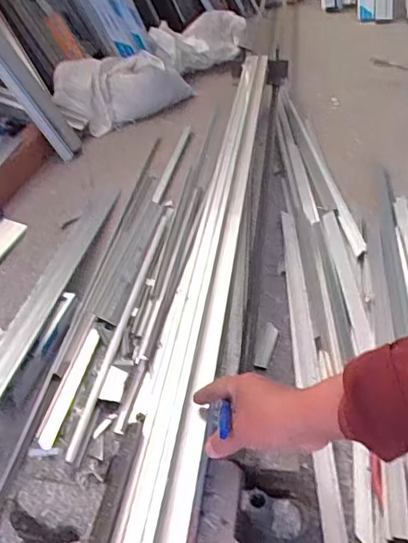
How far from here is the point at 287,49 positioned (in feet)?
8.641

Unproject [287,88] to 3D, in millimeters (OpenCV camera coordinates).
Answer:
(262, -574, 1627)

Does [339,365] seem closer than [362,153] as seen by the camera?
Yes

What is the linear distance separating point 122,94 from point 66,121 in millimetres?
226

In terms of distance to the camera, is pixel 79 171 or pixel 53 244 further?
pixel 79 171

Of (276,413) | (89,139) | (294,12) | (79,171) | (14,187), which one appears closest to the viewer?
(276,413)

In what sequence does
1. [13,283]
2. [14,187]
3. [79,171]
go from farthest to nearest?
[79,171], [14,187], [13,283]

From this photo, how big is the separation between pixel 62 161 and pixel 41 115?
13.3 centimetres

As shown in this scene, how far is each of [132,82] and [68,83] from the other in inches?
7.85

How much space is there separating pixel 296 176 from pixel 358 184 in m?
0.167

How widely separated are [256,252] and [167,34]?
4.088 ft

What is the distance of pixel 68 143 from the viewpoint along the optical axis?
148.1 cm

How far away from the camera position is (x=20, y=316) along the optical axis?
0.884 metres

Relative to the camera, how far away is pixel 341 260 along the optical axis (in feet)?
3.293

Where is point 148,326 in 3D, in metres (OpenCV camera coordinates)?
(-0.096, 0.096, 0.906)

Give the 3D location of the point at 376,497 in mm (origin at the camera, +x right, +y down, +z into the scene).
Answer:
(211, 276, 627)

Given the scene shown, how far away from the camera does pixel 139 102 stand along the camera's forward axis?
1.685 meters

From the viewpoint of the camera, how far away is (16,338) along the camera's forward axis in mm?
845

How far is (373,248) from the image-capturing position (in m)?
1.015

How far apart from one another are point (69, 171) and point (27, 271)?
42.7cm

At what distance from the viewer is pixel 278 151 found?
1416 millimetres

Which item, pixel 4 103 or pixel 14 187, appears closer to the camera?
pixel 14 187

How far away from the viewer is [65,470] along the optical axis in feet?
2.336
